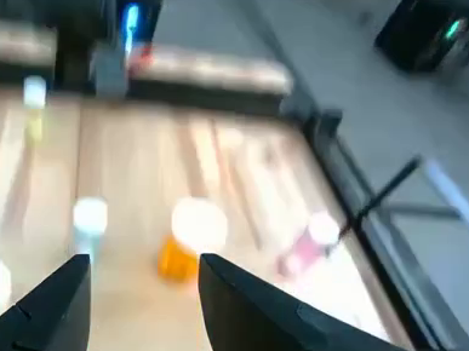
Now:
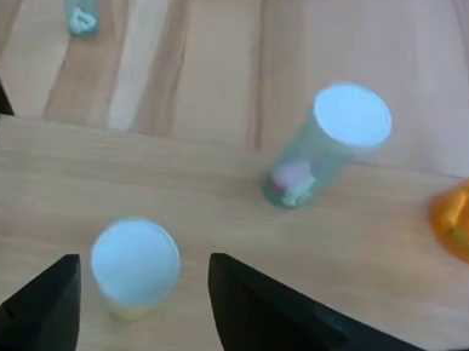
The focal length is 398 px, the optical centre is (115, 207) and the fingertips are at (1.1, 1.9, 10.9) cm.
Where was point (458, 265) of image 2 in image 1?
[170, 288]
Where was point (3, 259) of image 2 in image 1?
out of view
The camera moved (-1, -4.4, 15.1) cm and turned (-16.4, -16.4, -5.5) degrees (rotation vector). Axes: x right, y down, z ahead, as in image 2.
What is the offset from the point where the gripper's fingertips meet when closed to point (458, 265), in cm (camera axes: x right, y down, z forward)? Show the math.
In image 1: (170, 288)
Lens distortion: small
Corrected for the turn = (170, 288) rotated by (16.4, 16.4, 5.5) degrees = (289, 185)
Shift in x = 289 − 458 = -169 px
Pixels from centre = 289 − 115 = 174 px
Depth = (focal length × move right − pixels from centre × move ahead) ÷ shift = (398 × (-1) − 174 × 15.1) ÷ (-169) = (-398 − 2627.4) ÷ (-169) = -3025.4 ÷ (-169) = 17.9 cm
Right of the camera ≈ 15.7 cm
Down from the camera ≈ 2.7 cm
From the fingertips = (right, down, depth) − fingertips = (15.7, 2.7, 17.9) − (1.1, 1.9, 10.9) = (14.6, 0.8, 7.0) cm
Between the fingers? no
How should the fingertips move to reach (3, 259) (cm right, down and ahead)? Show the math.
In image 1: out of view, so can't triangulate
Depth ≈ 18.1 cm
Right of the camera = (x − centre x) × depth ÷ focal length = (3 − 115) × 18.1 ÷ 398 = -5.1 cm
Down from the camera = (y − centre y) × depth ÷ focal length = (259 − 207) × 18.1 ÷ 398 = 2.4 cm
From the fingertips = (right, down, depth) − fingertips = (-5.1, 2.4, 18.1) − (1.1, 1.9, 10.9) = (-6.2, 0.5, 7.2) cm
Between the fingers? no
